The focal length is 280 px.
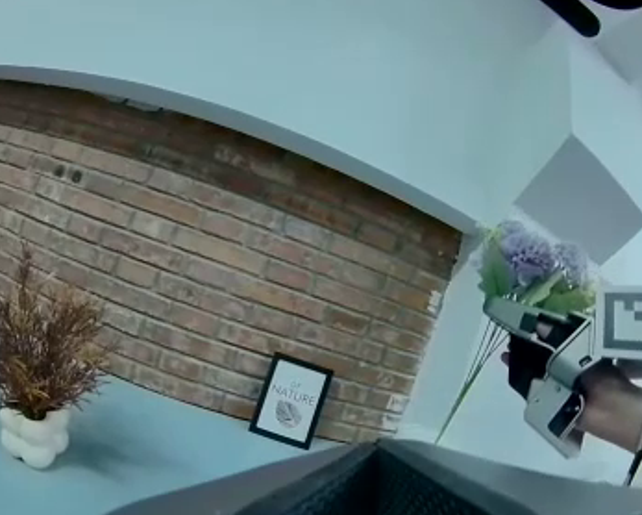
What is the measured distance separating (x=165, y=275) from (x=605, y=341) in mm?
775

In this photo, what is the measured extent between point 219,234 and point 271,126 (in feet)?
0.89

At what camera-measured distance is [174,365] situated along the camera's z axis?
0.63 m

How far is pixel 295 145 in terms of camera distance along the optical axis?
0.65 metres

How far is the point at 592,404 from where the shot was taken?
149mm

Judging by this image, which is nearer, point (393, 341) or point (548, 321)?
point (548, 321)

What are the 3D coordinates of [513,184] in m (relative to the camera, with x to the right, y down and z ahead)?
(0.470, -0.202, 0.601)

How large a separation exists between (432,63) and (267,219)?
0.61 meters

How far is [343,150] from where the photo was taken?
0.61 meters

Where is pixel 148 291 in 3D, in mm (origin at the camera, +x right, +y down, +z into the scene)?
(-406, 69, 630)

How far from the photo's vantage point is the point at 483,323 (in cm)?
53.8

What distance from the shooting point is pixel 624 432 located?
0.401 feet

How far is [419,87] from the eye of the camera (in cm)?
65.8

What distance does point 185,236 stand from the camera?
2.197 ft

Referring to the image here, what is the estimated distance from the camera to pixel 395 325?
69.9 centimetres

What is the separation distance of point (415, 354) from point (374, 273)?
0.828 ft

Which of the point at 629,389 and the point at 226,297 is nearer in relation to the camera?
the point at 629,389

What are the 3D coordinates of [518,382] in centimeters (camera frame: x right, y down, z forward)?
(21.0, 13.1, 23.3)

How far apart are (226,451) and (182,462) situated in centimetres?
10.0

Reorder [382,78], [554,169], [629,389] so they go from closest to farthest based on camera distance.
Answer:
1. [629,389]
2. [554,169]
3. [382,78]

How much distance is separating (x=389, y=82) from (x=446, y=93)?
16.2 centimetres

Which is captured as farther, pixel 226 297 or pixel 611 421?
pixel 226 297

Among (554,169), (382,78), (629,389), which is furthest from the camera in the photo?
(382,78)
